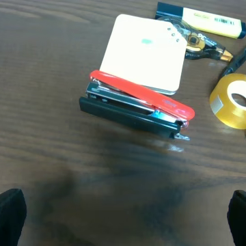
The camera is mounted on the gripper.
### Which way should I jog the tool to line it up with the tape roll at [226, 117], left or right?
Right!

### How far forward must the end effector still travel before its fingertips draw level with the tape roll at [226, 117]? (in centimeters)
About 12.2 centimeters along the axis.

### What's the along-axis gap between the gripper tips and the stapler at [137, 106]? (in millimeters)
About 112 millimeters, forward only.

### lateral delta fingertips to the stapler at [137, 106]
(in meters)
Around 0.011 meters right.

